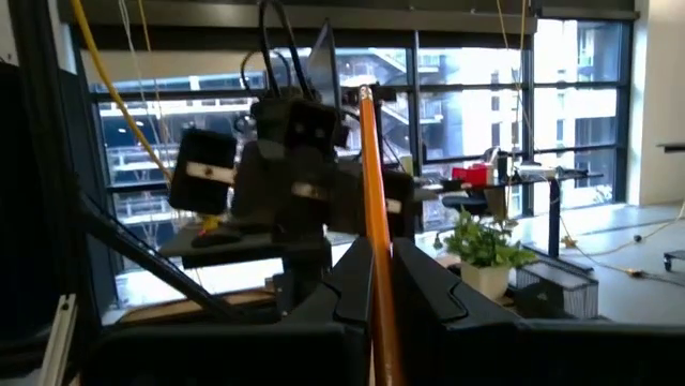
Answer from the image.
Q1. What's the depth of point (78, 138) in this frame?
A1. It's roughly 2.51 metres from the lens.

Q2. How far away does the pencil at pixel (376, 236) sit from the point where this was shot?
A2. 0.10 metres from the camera.

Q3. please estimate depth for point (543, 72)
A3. Point (543, 72) sits about 4.02 metres away.

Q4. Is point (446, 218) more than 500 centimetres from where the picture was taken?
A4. No

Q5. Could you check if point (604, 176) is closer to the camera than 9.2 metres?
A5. Yes

